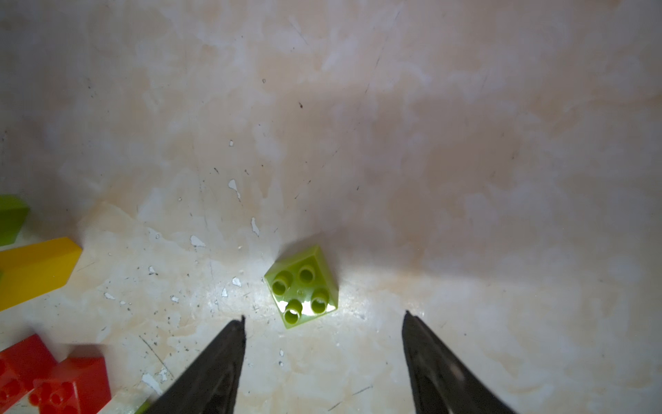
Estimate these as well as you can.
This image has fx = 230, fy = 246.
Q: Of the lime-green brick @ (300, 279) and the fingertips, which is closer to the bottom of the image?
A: the fingertips
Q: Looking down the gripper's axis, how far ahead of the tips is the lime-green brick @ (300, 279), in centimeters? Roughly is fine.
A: 3
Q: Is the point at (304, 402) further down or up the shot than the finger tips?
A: down
